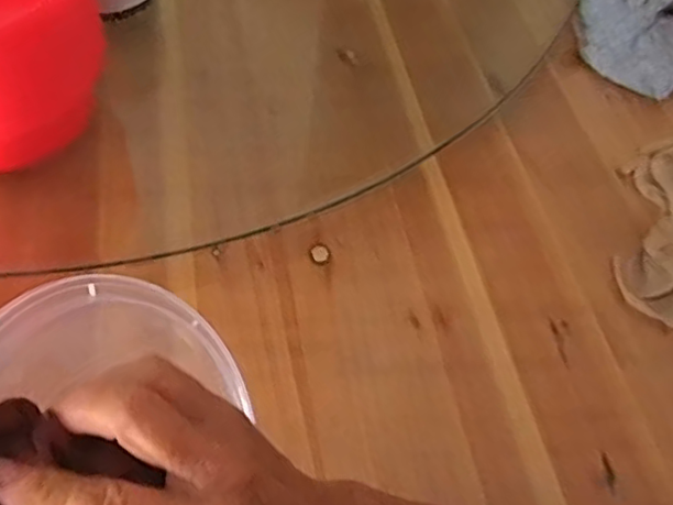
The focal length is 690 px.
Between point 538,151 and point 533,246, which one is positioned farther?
point 538,151

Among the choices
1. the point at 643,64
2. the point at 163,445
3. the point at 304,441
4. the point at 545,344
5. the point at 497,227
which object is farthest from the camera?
the point at 643,64

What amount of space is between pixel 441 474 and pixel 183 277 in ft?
0.650

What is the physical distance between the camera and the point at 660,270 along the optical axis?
1.588ft

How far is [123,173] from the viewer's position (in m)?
0.499

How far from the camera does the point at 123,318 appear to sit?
31.1 centimetres

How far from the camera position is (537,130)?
22.26 inches

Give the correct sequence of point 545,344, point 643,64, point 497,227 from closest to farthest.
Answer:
point 545,344
point 497,227
point 643,64

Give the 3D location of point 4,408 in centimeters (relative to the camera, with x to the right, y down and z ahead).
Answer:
(-12.3, 5.8, 24.4)

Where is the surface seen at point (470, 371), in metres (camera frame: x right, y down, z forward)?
(0.078, 0.071, 0.444)

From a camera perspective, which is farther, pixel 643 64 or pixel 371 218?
pixel 643 64

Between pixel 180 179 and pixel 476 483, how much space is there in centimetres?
28.0

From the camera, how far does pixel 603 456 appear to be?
421 mm

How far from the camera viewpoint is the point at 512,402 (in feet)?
1.429

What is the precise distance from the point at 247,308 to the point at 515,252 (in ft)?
0.623

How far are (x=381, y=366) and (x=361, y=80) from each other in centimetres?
25.6

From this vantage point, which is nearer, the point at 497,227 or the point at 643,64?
the point at 497,227

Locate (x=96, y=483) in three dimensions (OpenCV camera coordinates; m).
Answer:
(-0.085, 0.081, 0.237)

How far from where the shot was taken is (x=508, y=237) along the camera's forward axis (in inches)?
19.97

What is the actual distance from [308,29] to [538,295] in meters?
0.304

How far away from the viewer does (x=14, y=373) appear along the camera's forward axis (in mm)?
268

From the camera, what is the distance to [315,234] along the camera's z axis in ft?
1.591

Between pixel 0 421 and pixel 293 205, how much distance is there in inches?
11.65
